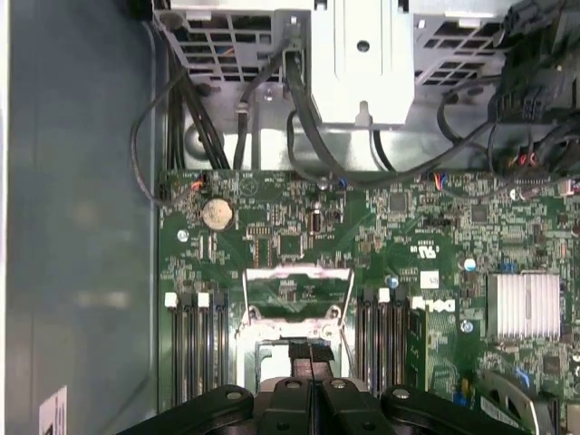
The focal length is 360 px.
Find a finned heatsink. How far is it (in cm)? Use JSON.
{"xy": [524, 305], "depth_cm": 24.4}
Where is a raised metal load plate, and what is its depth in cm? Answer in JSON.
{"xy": [297, 289], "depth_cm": 24.7}
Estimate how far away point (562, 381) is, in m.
0.25
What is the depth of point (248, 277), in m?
0.25
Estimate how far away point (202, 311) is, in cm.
23.9
